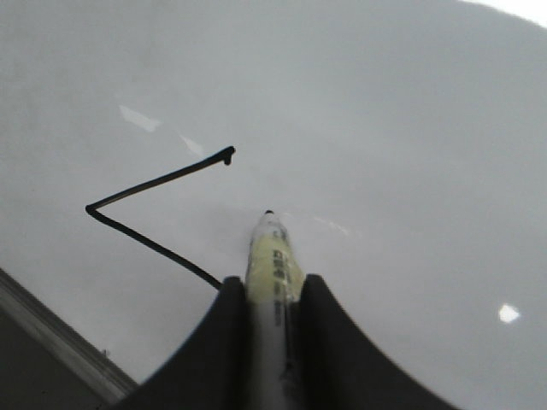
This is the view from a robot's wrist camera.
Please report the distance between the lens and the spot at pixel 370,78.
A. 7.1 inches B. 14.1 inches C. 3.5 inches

A.

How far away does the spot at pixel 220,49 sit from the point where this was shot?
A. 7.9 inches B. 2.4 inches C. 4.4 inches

A.

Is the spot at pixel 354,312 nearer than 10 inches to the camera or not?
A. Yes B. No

A.

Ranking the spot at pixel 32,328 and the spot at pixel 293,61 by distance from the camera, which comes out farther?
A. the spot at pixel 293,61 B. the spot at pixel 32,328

B.

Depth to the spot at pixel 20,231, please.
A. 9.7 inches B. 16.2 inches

A.

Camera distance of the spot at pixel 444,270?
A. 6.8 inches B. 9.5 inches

A.

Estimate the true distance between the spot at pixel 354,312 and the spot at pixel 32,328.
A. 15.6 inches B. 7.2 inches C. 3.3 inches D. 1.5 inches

B.

